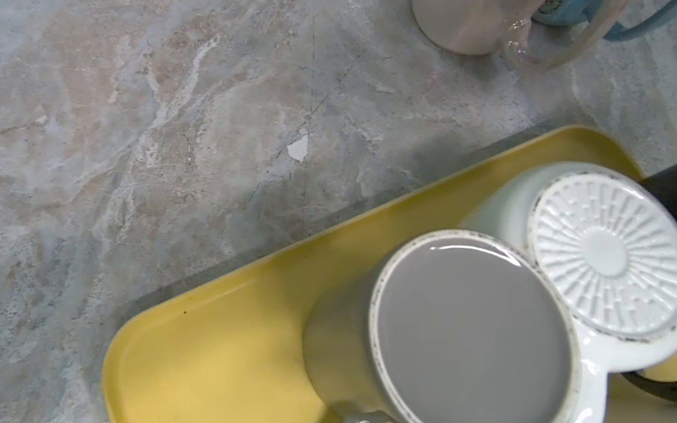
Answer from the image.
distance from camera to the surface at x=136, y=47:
29.4 cm.
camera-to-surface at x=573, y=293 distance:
20.5 cm.
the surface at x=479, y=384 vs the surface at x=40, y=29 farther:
The surface at x=40, y=29.
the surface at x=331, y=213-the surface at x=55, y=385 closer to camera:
The surface at x=55, y=385.
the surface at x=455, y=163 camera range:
32.8 cm.
